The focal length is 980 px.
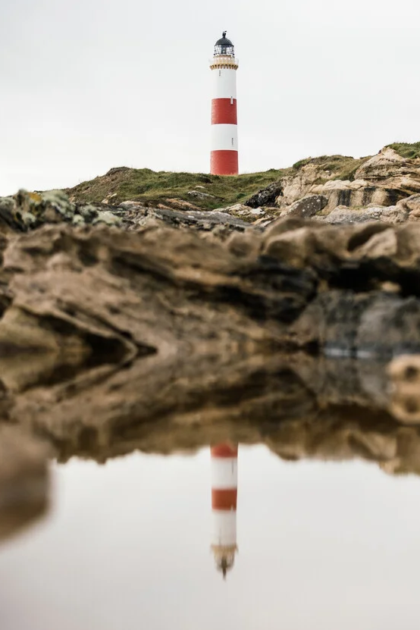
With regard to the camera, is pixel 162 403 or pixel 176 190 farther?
pixel 176 190

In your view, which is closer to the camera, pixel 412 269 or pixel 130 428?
pixel 130 428

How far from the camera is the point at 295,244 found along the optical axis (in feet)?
47.9

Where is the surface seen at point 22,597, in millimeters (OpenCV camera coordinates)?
(-862, 1300, 4543)

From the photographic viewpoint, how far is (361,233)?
47.5ft

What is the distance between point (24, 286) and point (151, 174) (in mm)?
50443

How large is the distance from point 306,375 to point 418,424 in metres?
3.78

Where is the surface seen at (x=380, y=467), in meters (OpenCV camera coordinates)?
(1.19, 1.07, 6.88)

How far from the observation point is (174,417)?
353 inches

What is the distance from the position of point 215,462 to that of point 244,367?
18.2 feet

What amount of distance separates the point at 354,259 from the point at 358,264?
0.11 m

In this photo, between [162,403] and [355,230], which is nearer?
[162,403]

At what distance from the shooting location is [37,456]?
24.0 ft

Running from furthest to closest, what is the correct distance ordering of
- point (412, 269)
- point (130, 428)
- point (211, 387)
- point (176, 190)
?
point (176, 190) → point (412, 269) → point (211, 387) → point (130, 428)

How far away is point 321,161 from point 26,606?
48.4 meters

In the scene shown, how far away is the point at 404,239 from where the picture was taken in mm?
13867

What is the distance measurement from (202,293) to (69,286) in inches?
77.7

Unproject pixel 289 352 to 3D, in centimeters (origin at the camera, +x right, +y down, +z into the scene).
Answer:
(117, 55, 1442)

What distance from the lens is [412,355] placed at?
11.9 meters

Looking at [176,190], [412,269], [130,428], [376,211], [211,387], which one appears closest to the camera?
[130,428]

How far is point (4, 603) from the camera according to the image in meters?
4.48

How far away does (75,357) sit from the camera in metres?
14.3

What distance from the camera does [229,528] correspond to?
5.54 m
